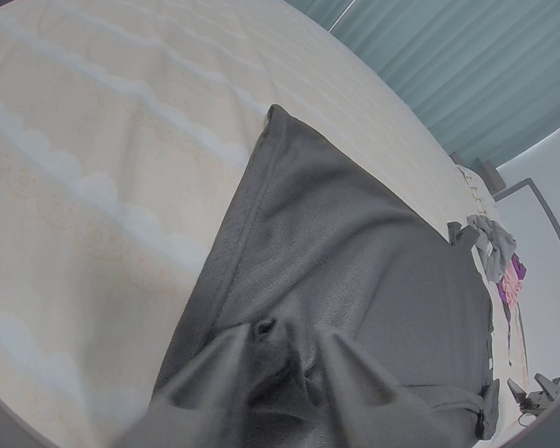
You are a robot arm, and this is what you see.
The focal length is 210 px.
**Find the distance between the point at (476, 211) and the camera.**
0.842 m.

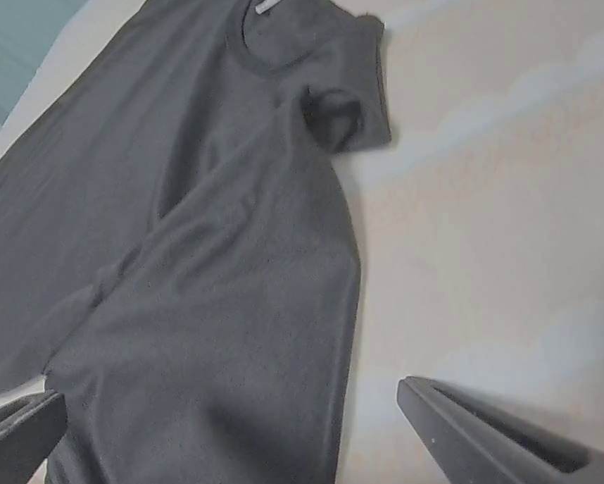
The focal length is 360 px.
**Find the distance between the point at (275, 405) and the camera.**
0.107 m.

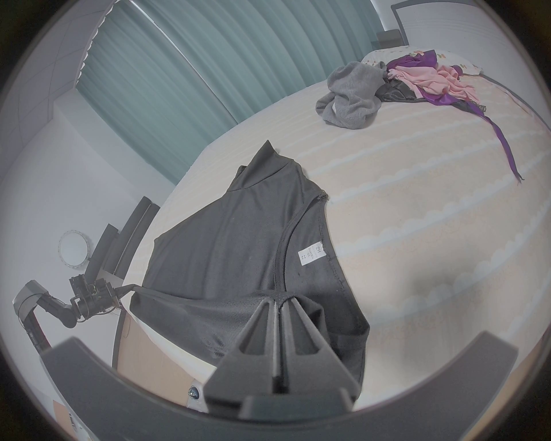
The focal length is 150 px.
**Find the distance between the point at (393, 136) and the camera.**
0.205 m.

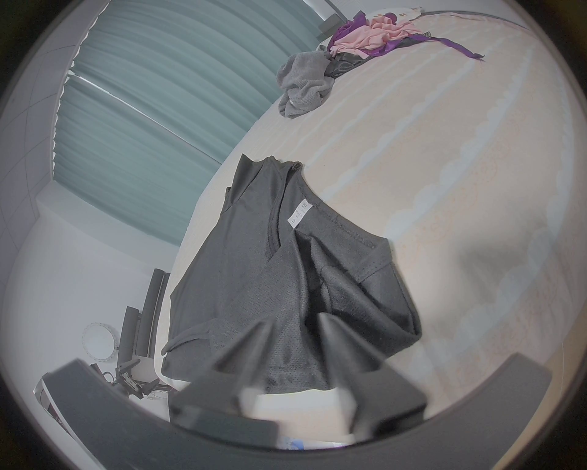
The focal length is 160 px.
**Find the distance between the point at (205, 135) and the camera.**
1.272 m.

